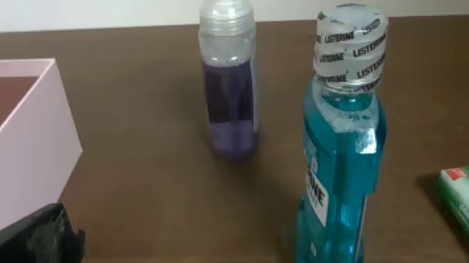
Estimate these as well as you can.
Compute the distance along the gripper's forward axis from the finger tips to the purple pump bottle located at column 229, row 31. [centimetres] About 22.9 cm along the axis.
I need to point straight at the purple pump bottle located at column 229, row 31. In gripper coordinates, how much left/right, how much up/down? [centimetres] The in-plane displacement from the gripper axis to the purple pump bottle located at column 229, row 31 amounts to 3.6 cm to the left and 3.5 cm down.
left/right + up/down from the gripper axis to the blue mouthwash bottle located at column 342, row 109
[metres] The gripper should go 0.029 m to the right and 0.023 m down.
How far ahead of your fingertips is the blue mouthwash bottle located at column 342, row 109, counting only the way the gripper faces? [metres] Estimated 0.094 m.
